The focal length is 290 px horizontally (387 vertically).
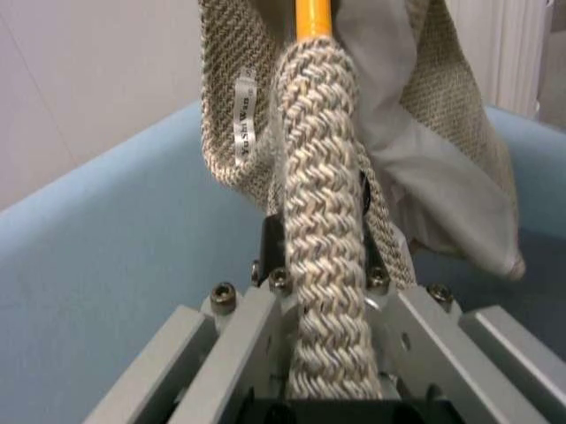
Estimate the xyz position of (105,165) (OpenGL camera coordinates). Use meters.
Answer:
(-0.322, 0.066, -0.524)

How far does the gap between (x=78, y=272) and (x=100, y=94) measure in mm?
271

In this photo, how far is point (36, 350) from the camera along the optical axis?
453 mm

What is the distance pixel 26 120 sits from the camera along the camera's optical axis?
503mm

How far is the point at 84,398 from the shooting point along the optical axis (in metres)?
0.502

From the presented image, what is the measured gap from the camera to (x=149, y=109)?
2.106ft

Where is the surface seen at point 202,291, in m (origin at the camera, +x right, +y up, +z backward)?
(-0.173, -0.132, -0.641)

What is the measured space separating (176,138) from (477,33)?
893mm

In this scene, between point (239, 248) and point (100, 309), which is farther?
point (239, 248)

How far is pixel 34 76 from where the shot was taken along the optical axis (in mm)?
503

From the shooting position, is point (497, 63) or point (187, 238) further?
point (497, 63)

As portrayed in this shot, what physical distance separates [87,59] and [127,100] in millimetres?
87

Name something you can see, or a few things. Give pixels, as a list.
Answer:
- bare orange hanger [312, 18]

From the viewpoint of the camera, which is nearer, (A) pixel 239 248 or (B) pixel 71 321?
(B) pixel 71 321

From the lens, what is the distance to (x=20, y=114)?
49.7 centimetres

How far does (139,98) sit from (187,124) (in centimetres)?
13.0

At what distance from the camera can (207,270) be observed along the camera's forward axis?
0.644 metres

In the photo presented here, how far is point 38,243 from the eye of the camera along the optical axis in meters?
0.452
